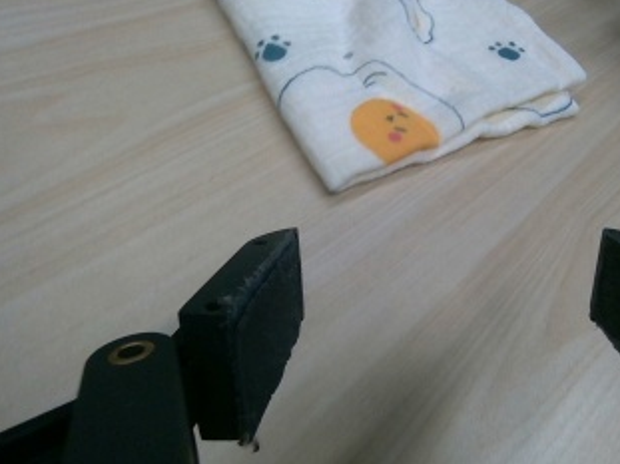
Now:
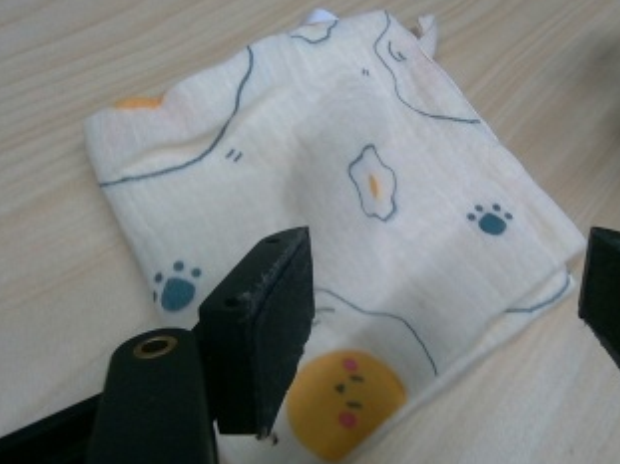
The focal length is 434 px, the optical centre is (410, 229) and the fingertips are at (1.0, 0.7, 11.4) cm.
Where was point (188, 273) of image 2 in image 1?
[281, 42]
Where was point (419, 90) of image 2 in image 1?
out of view
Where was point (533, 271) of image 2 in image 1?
[541, 81]
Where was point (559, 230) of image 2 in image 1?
[562, 61]
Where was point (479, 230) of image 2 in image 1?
[498, 56]
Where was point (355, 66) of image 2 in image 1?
out of view
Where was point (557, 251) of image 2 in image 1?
[561, 74]
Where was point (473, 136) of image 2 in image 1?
[494, 0]
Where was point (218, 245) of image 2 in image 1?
[303, 33]
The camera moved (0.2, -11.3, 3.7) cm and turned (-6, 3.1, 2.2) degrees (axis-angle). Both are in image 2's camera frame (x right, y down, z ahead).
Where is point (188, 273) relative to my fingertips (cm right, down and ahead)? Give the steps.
In image 1: (281, 42)
Lens distortion: small
With the camera's turn undone = (281, 42) rotated by (6, -3.1, -2.2) degrees = (239, -13)
Parallax in y = -13 - 273 = -286 px
Pixels from centre = -13 - 229 = -242 px
Depth = (focal length * move down - pixels from centre * move ahead) / parallax = (434 * (-11.3) - (-242) * 3.7) / (-286) = (-4904.2 - (-895.4)) / (-286) = -4008.8 / (-286) = 14.0 cm
Right of the camera = (x - centre x) * depth / focal length = (188 - 410) * 14.0 / 434 = -7.2 cm
Down from the camera = (y - centre y) * depth / focal length = (273 - 229) * 14.0 / 434 = 1.4 cm
From the fingertips = (right, down, depth) - fingertips = (-7.2, 1.4, 14.0) - (1.0, 0.7, 11.4) = (-8.2, 0.7, 2.6) cm
Between the fingers? no
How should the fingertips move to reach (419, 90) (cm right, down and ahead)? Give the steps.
In image 1: out of view, so can't triangulate
Depth by eye ≈ 19.8 cm
Right of the camera = (x - centre x) * depth / focal length = (419 - 410) * 19.8 / 434 = 0.4 cm
Down from the camera = (y - centre y) * depth / focal length = (90 - 229) * 19.8 / 434 = -6.3 cm
From the fingertips = (right, down, depth) - fingertips = (0.4, -6.3, 19.8) - (1.0, 0.7, 11.4) = (-0.6, -7.0, 8.4) cm
Between the fingers? no
